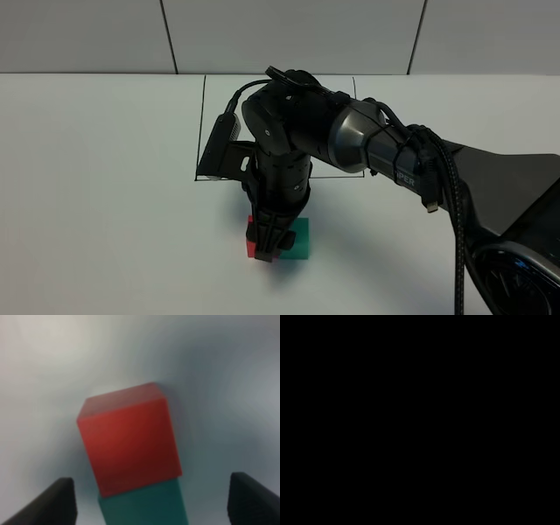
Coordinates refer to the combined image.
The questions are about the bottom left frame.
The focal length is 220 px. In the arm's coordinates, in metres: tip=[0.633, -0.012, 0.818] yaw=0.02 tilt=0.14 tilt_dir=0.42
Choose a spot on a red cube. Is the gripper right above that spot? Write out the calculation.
Red cube: at (129, 447)
Going straight down, the gripper lands at: (149, 486)
Gap right in the image ≈ -0.011 m
Gap up in the image ≈ 0.028 m
Image right, in the arm's axes = (cos(yaw), sin(yaw)) = (cos(0.02), sin(0.02)) = (1.000, 0.020)
Image up, in the arm's axes = (-sin(yaw), cos(yaw)) = (-0.020, 1.000)
Move = gap right * image right + gap up * image up = -0.011 * (1.000, 0.020) + 0.028 * (-0.020, 1.000) = (-0.012, 0.028) m
Goal = tip + move = (0.633, -0.012) + (-0.012, 0.028) = (0.621, 0.016) m
Distance to move = sqrt((-0.012)^2 + 0.028^2) = 0.030 m
Lined up (within 0.02 m)? 0.030 >= 0.02, so no
